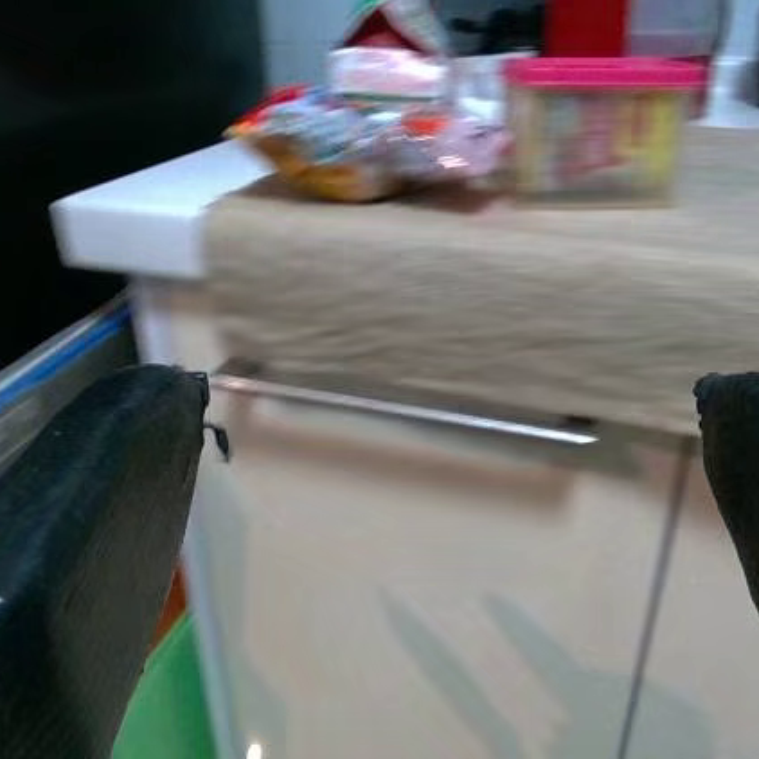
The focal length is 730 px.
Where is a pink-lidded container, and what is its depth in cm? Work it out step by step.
Pixel: (594, 121)
Edge pixels: (511, 132), (680, 132)
Size in pixels = 680 - 511 = 169 px
True size ≈ 8.3 cm
Depth = focal length · true size / size in pixels = 730 · 8.3 / 169 = 35.9 cm
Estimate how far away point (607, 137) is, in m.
0.35
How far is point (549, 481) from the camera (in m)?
0.38
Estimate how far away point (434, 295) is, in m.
0.33
